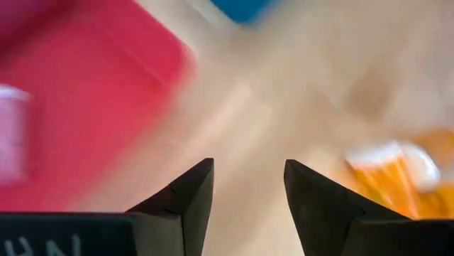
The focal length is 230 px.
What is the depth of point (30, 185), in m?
0.158
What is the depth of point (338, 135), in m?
0.232
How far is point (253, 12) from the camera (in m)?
0.229
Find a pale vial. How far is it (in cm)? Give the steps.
Pixel: (8, 131)
Edges: (15, 87), (15, 183)
Size in pixels = 183 - 87 = 96 px
Real size ≈ 6.6 cm
Depth = focal length * real size / size in pixels = 230 * 6.6 / 96 = 15.8 cm
